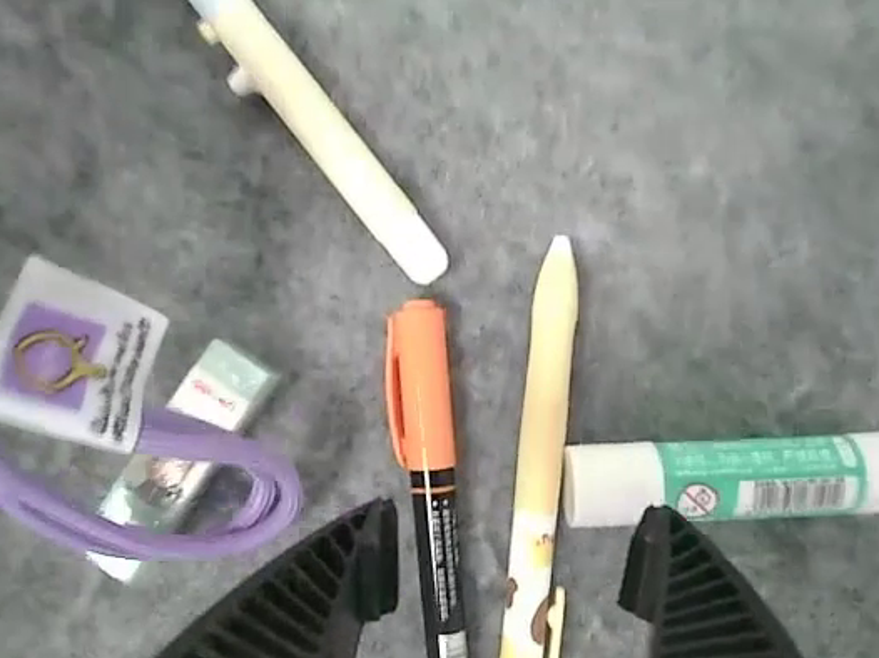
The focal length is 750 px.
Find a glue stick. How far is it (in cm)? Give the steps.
Location: (739, 476)
Edges: (740, 440), (743, 519)
Size in the image = sqrt((743 - 740)^2 + (519 - 440)^2) = 79 px
True size ≈ 1.9 cm
Depth = focal length * true size / size in the image = 750 * 1.9 / 79 = 18.0 cm
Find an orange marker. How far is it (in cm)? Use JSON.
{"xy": [430, 501], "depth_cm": 18.4}
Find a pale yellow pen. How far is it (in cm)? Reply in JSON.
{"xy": [328, 142], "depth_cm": 18.5}
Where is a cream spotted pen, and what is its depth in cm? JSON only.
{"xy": [538, 435], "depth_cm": 18.5}
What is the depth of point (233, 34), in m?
0.185
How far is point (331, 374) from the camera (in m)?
0.193
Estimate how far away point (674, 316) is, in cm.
19.4
